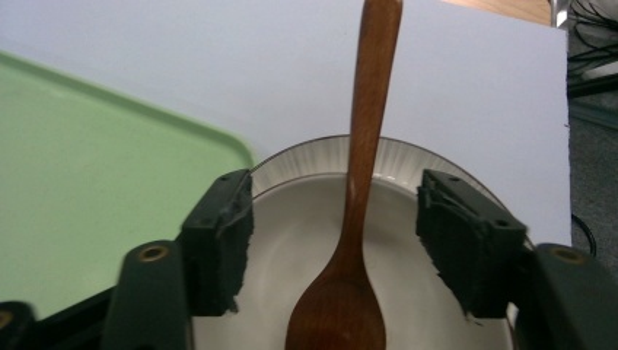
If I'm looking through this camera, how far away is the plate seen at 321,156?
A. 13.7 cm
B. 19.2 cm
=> B
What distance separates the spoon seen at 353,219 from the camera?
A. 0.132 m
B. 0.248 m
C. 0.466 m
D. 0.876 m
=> A
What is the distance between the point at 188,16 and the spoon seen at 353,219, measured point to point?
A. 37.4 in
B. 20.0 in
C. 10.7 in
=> C
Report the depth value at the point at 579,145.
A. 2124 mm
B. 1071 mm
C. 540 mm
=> B
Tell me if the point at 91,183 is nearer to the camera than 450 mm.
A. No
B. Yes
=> B
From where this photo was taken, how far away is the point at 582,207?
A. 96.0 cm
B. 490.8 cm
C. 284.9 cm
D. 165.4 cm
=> A
